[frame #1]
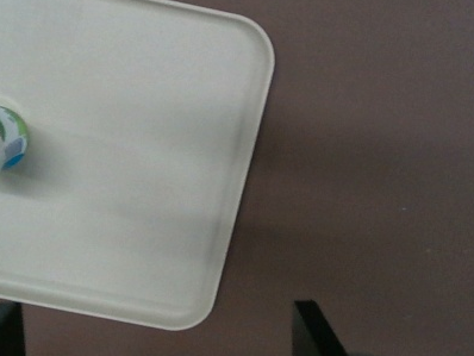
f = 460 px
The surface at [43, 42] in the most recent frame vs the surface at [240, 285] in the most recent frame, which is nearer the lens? surface at [43, 42] in the most recent frame
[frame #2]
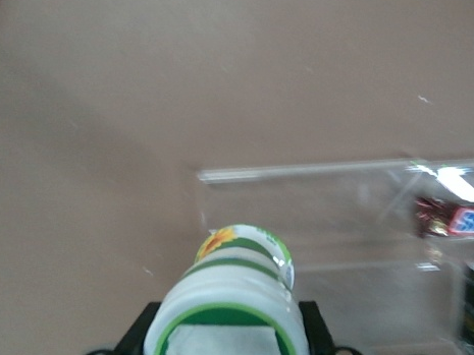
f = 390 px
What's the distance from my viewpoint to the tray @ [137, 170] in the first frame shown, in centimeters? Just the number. 36.6
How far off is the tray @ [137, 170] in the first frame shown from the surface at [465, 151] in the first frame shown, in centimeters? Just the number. 26.3
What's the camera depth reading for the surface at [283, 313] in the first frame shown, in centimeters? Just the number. 42.3
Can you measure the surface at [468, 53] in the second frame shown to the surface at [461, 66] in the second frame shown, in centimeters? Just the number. 1.5
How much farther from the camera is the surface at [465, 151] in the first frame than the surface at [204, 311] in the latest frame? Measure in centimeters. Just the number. 26.3
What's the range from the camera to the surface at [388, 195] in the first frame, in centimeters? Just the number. 39.3
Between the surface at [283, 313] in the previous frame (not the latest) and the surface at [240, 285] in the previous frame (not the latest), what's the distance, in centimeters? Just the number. 4.8
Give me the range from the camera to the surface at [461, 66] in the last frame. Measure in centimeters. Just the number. 39.5
